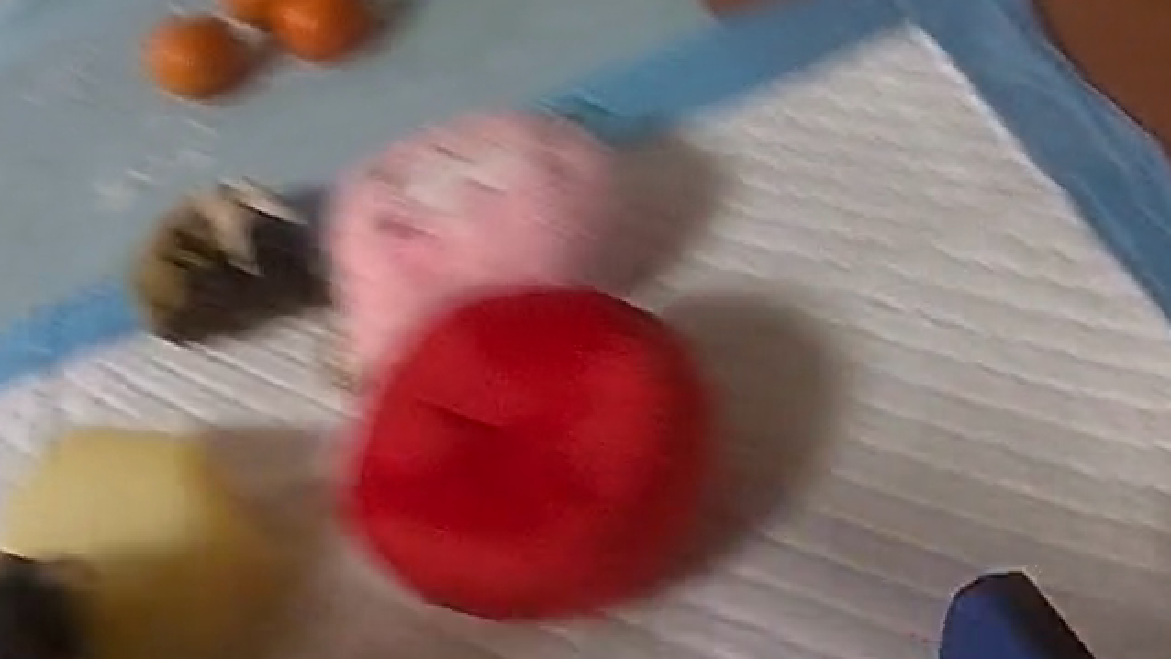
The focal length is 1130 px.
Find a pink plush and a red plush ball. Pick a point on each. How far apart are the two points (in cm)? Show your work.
Pink plush: pixel (503, 197), depth ≈ 25.6 cm
Red plush ball: pixel (535, 454), depth ≈ 19.7 cm
Difference in the image plane ≈ 4.8 cm
Depth difference = 25.6 - 19.7 = 5.9 cm
Total distance = √(difference in the image plane² + depth difference²) = √(4.8² + 5.9²) = 7.6 cm
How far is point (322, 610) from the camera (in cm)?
23.8
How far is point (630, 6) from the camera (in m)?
0.37
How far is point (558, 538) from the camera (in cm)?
19.2
